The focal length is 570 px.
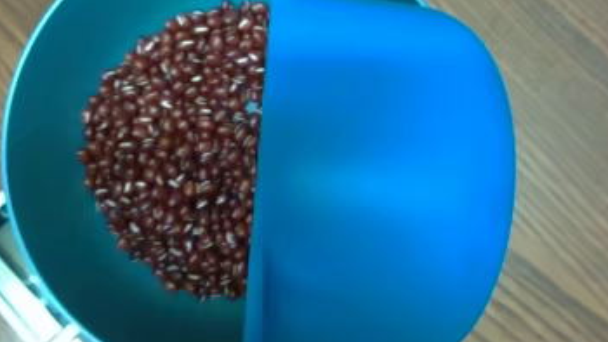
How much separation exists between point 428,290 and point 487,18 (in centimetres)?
23.4

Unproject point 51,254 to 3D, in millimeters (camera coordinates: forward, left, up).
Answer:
(200, 93, -31)

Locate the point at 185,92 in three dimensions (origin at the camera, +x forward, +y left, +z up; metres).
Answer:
(0.239, 0.051, 0.033)

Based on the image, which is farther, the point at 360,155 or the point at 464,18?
the point at 464,18

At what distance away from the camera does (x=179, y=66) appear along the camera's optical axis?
0.238 meters

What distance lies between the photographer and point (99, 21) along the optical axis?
0.215 m

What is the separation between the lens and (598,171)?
302 mm

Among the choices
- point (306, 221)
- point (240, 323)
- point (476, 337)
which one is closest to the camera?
point (306, 221)

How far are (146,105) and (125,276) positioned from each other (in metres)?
0.073

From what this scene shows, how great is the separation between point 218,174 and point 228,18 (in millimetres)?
67

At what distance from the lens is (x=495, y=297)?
297 millimetres

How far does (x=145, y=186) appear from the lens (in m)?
0.232

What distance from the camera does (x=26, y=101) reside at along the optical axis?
0.199 m

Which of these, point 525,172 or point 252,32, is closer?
point 252,32

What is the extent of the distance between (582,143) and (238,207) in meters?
0.185

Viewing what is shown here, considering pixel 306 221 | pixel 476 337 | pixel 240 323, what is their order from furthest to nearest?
pixel 476 337
pixel 240 323
pixel 306 221

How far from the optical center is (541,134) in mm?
302

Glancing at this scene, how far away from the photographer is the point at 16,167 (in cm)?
19.6

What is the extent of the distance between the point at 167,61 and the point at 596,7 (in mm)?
224

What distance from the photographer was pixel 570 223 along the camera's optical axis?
0.985 feet

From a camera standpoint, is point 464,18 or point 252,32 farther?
point 464,18

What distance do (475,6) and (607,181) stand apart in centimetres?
11.3

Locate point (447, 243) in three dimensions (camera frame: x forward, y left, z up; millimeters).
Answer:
(105, -26, -13)
